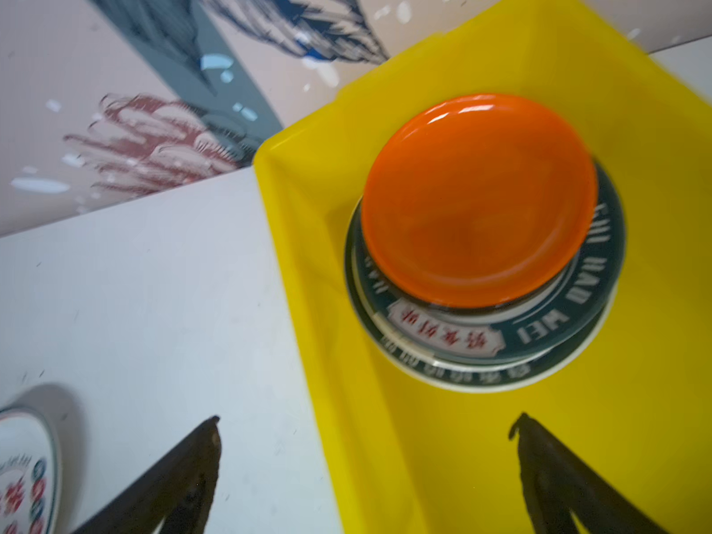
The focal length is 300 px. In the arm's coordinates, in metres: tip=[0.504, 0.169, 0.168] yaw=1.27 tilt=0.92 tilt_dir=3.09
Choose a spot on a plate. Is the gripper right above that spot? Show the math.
Plate: at (22, 475)
Spot straight below the gripper: (429, 415)
Error right in the picture ~ -0.414 m
Error up in the picture ~ -0.051 m
Picture right, in the arm's axes = (cos(yaw), sin(yaw)) = (cos(1.27), sin(1.27)) = (0.296, 0.955)
Picture up, in the arm's axes = (-sin(yaw), cos(yaw)) = (-0.955, 0.296)
Move = error right * picture right + error up * picture up = -0.414 * (0.296, 0.955) + (-0.051) * (-0.955, 0.296) = (-0.074, -0.410) m
Goal = tip + move = (0.504, 0.169) + (-0.074, -0.410) = (0.430, -0.241) m
Distance to move = sqrt((-0.074)**2 + (-0.410)**2) = 0.417 m
Lined up (within 0.02 m)? 0.417 >= 0.02, so no
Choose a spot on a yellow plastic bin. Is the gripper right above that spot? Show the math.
Yellow plastic bin: at (672, 406)
Spot straight below the gripper: (429, 415)
Error right in the picture ~ 0.151 m
Error up in the picture ~ 0.004 m
Picture right, in the arm's axes = (cos(yaw), sin(yaw)) = (cos(1.27), sin(1.27)) = (0.296, 0.955)
Picture up, in the arm's axes = (-sin(yaw), cos(yaw)) = (-0.955, 0.296)
Move = error right * picture right + error up * picture up = 0.151 * (0.296, 0.955) + 0.004 * (-0.955, 0.296) = (0.041, 0.145) m
Goal = tip + move = (0.504, 0.169) + (0.041, 0.145) = (0.545, 0.314) m
Distance to move = sqrt(0.041**2 + 0.145**2) = 0.151 m
Lined up (within 0.02 m)? 0.151 >= 0.02, so no
